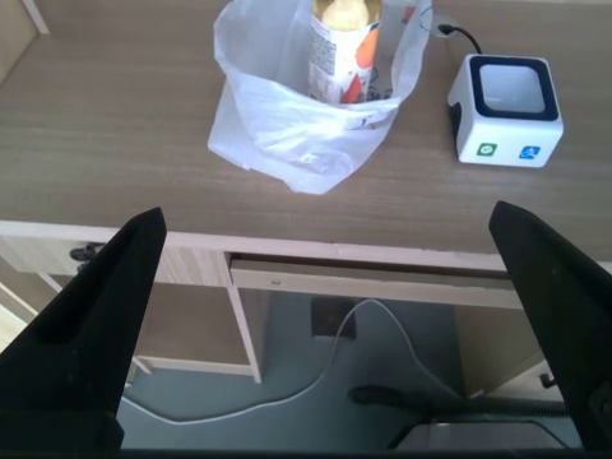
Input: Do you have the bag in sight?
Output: yes
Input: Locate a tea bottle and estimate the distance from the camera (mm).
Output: This image doesn't seem to have a tea bottle in it.
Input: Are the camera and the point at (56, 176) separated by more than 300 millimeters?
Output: yes
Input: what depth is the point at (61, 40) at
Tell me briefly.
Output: Depth: 572 millimeters.
